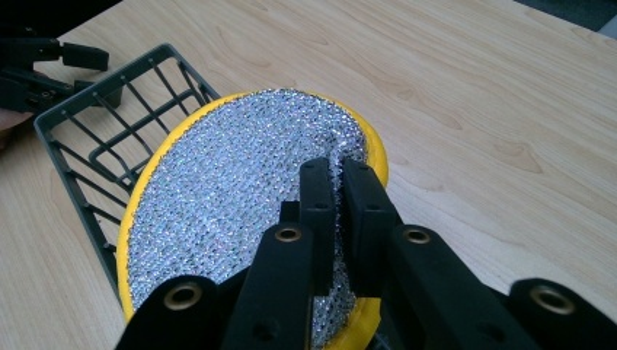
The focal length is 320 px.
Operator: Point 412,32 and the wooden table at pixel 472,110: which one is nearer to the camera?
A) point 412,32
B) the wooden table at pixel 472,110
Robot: B) the wooden table at pixel 472,110
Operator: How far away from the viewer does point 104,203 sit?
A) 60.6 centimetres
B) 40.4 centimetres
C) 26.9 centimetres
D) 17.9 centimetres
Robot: C) 26.9 centimetres
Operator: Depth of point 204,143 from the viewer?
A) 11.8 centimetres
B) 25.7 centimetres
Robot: A) 11.8 centimetres
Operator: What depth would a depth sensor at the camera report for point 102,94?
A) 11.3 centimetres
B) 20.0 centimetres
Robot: B) 20.0 centimetres
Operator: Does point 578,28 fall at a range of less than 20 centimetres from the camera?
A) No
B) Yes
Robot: A) No
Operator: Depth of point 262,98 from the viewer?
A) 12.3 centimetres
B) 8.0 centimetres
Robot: A) 12.3 centimetres
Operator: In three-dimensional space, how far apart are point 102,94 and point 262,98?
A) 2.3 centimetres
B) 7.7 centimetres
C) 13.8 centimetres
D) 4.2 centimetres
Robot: C) 13.8 centimetres
